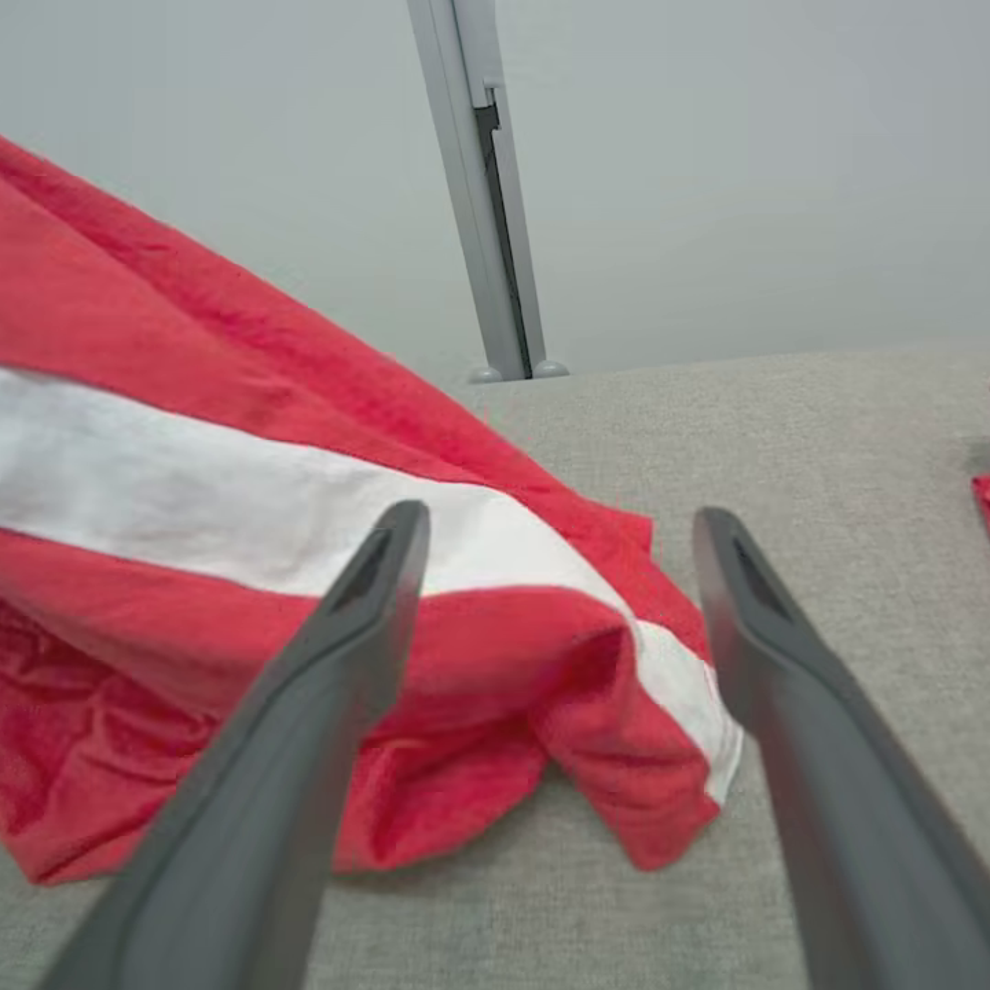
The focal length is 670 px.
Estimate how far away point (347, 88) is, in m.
0.56
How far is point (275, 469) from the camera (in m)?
0.17
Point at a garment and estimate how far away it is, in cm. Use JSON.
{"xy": [215, 453], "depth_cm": 16.3}
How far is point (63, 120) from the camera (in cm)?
58.7
